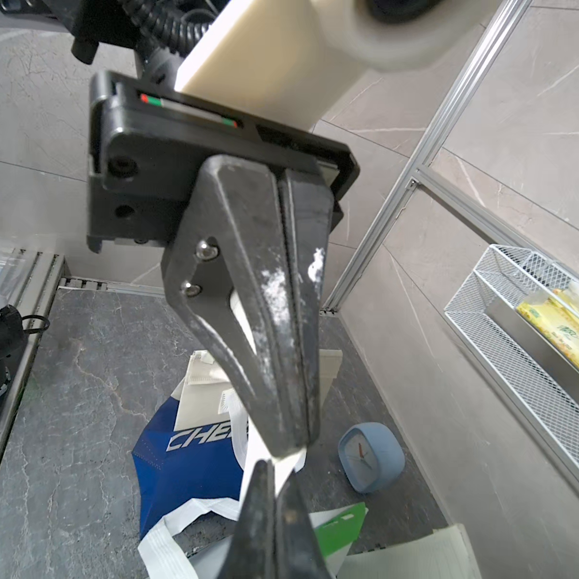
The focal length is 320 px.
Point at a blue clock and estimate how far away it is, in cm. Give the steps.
Location: (371, 453)
Edges: (344, 469), (398, 441)
Apparent span = sqrt((398 - 344)**2 + (469 - 441)**2) = 61 px
Actual span ~ 10.6 cm
Distance = focal length * actual span / apparent span = 320 * 10.6 / 61 = 55.6 cm
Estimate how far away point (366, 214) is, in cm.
85.2
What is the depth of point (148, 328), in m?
0.65
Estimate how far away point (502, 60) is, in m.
0.65
